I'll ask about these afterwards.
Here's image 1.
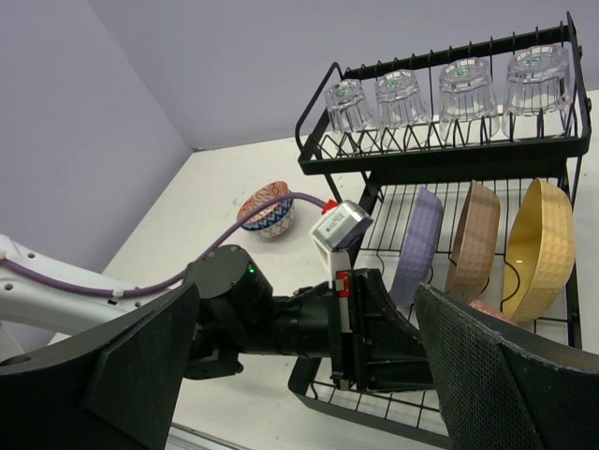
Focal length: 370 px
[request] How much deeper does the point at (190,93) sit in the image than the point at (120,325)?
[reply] About 36.4 inches
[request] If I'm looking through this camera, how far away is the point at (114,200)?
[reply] About 38.0 inches
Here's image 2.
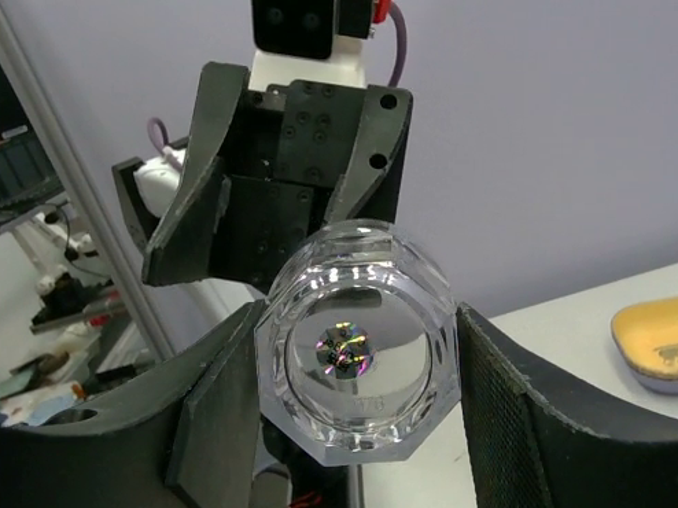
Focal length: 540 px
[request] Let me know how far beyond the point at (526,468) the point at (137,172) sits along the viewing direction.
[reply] About 17.5 inches
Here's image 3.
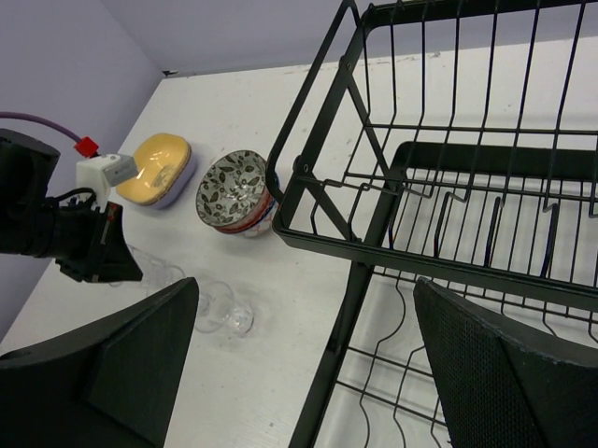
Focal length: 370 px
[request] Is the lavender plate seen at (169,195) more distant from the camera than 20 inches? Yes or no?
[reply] Yes
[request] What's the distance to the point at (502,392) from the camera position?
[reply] About 3.1 inches
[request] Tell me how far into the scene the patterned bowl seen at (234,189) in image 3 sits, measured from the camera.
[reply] About 21.5 inches
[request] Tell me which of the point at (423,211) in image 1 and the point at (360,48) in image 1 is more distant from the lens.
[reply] The point at (360,48) in image 1
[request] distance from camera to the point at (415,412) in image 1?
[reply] About 15.9 inches
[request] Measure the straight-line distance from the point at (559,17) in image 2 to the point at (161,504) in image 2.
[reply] About 31.9 inches
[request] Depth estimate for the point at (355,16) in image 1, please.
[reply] About 28.6 inches
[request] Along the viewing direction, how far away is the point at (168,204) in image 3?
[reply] About 26.1 inches
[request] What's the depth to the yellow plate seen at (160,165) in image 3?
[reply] About 27.7 inches
